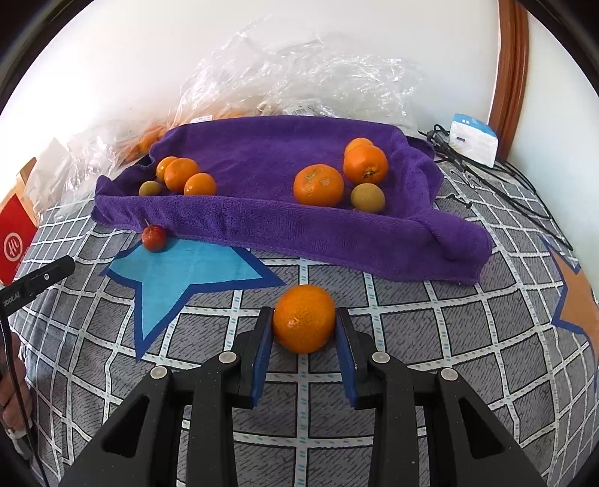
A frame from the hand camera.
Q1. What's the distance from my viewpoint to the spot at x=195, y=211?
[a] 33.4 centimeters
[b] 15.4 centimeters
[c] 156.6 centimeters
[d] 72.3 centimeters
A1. [b]

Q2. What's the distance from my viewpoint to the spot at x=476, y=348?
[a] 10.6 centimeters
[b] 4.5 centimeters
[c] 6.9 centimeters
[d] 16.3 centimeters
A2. [a]

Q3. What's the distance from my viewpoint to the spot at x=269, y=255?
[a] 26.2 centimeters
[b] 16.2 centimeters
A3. [b]

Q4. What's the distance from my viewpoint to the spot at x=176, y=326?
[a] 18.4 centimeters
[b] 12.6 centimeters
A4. [b]

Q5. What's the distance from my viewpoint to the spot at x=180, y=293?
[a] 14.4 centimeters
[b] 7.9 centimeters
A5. [a]

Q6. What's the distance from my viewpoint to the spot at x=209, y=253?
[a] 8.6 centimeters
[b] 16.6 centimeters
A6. [b]

